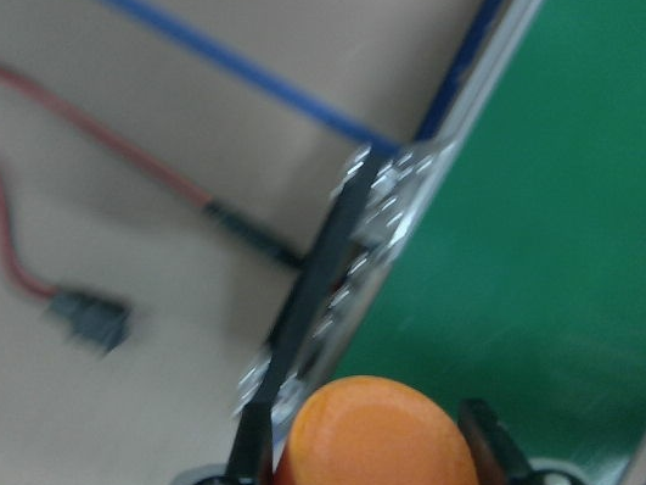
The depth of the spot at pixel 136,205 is 278 mm.
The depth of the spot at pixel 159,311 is 286 mm.
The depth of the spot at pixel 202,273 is 288 mm.
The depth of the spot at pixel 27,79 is 262 mm.
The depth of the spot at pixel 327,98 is 290 mm.
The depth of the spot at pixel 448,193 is 233 mm.
